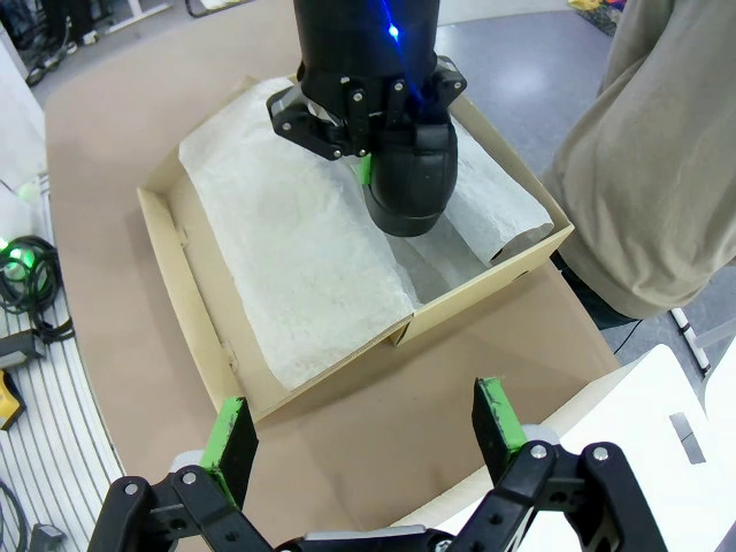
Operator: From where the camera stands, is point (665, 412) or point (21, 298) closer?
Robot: Point (665, 412).
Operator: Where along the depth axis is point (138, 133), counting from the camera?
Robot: 65.9 centimetres.
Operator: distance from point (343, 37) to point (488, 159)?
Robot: 30.7 centimetres.
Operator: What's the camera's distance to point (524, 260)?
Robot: 40.7 centimetres.
